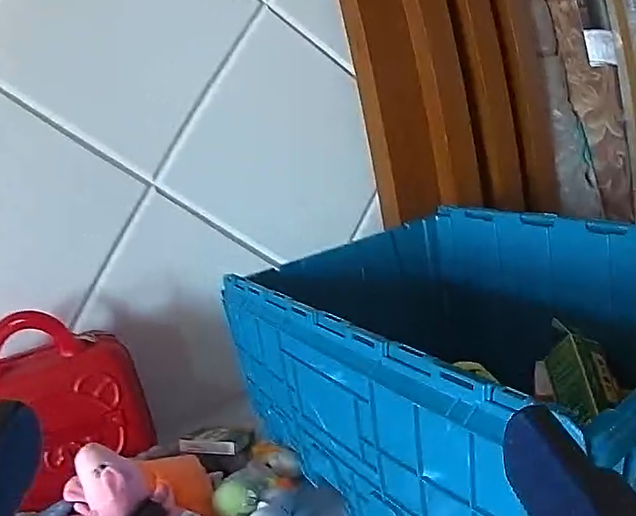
[INFO] estimated depth of point [482, 90] (inches): 44.6
[INFO] point [151, 63] depth value (inches): 36.0
[INFO] point [501, 30] camera range (inches): 46.2
[INFO] farther object (point [504, 40] | point [505, 300]): point [504, 40]
[INFO] point [503, 319] distance from lens (inches): 32.7
[INFO] measured distance point [482, 90] to point [524, 119] (inches): 6.5
